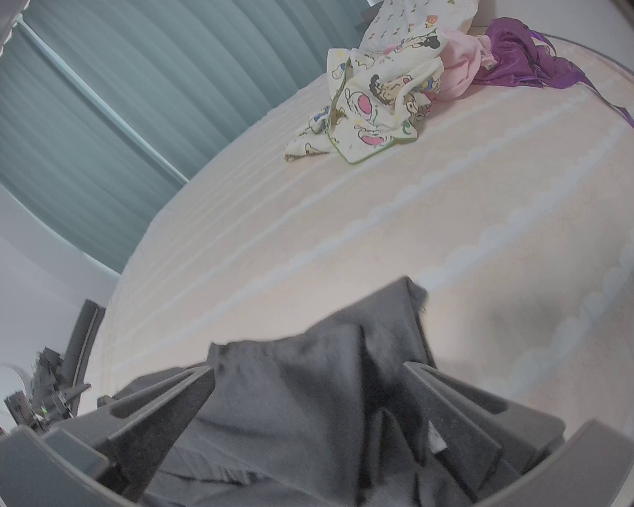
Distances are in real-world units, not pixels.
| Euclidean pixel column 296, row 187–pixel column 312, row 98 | 22.3 inches. |
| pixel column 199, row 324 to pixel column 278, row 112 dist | 35.8 inches. |
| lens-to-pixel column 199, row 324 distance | 8.9 inches. |
